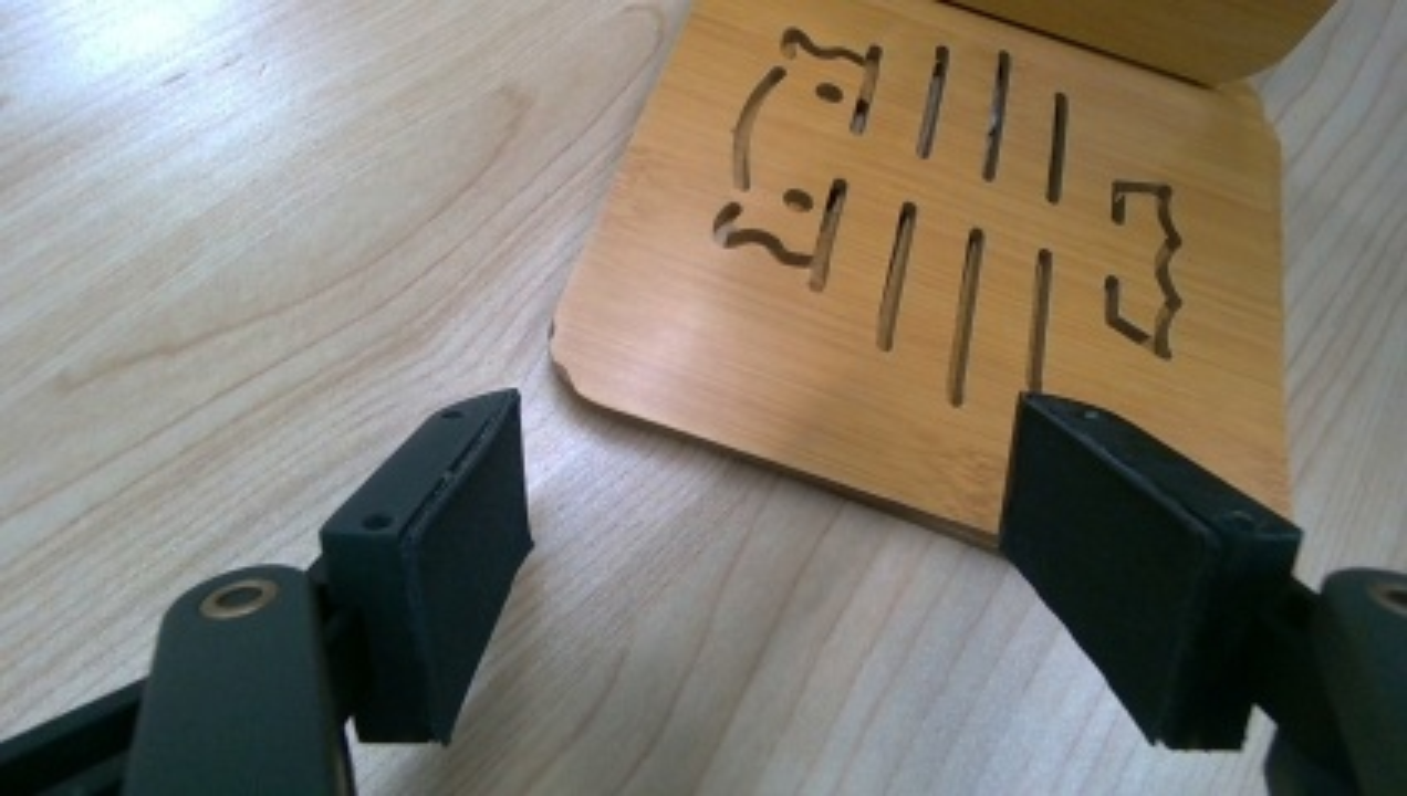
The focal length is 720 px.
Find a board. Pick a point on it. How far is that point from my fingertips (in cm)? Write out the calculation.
Where the fingertips would meet: at (765, 446), depth ≈ 11.4 cm
Board: at (940, 217), depth ≈ 14.7 cm
Ahead = object depth - fingertip depth = 14.7 - 11.4 = 3.3 cm
Right of the fingertips ≈ 3.9 cm
Down from the fingertips ≈ -4.4 cm
Straight-line distance = √(ahead² + right² + down²) = √(3.3² + 3.9² + (-4.4)²) = 6.7 cm
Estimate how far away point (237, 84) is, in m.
0.143
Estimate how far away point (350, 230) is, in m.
0.134
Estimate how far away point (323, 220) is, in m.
0.134
